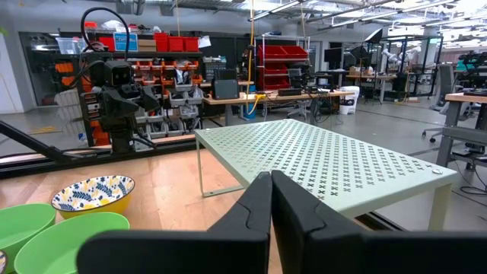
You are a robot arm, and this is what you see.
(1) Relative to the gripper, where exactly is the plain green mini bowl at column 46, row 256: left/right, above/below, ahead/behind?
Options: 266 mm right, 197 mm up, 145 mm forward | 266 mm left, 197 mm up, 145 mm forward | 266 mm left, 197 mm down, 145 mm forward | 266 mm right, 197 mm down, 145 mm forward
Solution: 266 mm left, 197 mm down, 145 mm forward
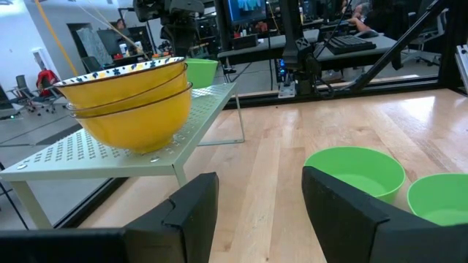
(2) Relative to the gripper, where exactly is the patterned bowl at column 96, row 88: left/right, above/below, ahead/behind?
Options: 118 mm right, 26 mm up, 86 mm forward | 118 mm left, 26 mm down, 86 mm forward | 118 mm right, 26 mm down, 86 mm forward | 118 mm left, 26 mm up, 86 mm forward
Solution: 118 mm left, 26 mm up, 86 mm forward
